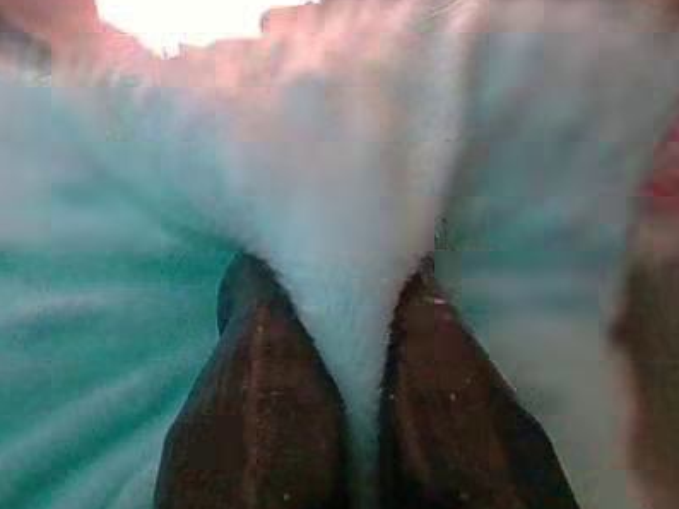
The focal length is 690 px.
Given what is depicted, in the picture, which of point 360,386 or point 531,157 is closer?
point 360,386

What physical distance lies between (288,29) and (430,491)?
0.283 ft

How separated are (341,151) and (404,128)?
1.5 centimetres

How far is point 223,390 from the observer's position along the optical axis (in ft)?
0.21

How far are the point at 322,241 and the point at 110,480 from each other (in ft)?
0.15

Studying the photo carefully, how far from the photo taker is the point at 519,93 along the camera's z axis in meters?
0.12

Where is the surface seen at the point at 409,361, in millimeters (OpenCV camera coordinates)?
(7, 10, 68)

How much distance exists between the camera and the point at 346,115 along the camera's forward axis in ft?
0.33

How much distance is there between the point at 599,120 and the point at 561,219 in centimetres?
2.3

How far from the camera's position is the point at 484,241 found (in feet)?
0.36

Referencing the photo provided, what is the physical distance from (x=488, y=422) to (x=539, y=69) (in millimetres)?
81

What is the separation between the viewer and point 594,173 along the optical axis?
0.13m

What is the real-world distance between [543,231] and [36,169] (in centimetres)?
8.7

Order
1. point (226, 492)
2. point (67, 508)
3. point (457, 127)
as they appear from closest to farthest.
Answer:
point (226, 492)
point (67, 508)
point (457, 127)

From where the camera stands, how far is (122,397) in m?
0.10

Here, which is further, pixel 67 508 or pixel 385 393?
pixel 67 508

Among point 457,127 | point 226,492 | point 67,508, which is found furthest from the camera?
point 457,127

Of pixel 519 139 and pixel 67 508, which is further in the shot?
pixel 519 139

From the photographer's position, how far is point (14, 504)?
3.54 inches

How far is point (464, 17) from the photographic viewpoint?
125 millimetres

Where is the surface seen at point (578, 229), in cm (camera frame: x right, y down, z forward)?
(4.0, -0.4, 12.3)

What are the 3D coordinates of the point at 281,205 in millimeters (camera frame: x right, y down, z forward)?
(-7, -6, 82)

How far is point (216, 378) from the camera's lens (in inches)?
2.58
